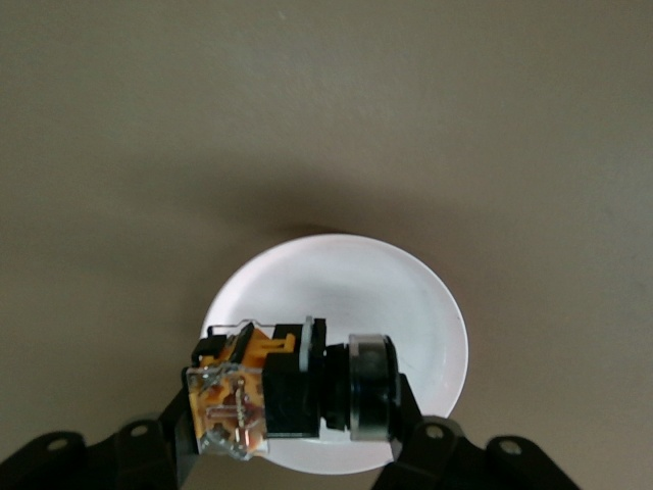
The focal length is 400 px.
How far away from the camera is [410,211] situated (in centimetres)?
26.8

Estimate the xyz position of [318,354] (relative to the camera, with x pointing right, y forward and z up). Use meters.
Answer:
(-0.003, 0.127, -0.035)

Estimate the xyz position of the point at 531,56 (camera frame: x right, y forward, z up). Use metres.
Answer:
(0.127, 0.246, 0.120)

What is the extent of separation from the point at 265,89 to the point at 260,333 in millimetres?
170

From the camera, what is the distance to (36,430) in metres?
0.305

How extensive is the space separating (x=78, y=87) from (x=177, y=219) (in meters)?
0.101

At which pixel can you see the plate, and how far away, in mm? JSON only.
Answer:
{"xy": [337, 297], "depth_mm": 280}

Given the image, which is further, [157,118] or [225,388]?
[157,118]

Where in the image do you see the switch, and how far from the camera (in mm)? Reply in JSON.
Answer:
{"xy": [291, 393], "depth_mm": 119}

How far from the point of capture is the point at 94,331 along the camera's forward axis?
0.285m

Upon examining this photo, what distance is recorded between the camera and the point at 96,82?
244mm

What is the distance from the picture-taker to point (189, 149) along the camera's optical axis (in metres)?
0.255

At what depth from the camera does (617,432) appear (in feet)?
1.035

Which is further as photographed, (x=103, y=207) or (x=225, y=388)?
(x=103, y=207)

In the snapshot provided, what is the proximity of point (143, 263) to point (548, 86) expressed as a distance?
29.4cm

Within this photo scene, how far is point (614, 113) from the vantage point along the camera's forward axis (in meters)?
0.255

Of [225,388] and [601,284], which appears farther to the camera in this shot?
[601,284]

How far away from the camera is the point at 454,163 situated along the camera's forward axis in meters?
0.261

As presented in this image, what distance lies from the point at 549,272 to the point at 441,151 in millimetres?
119
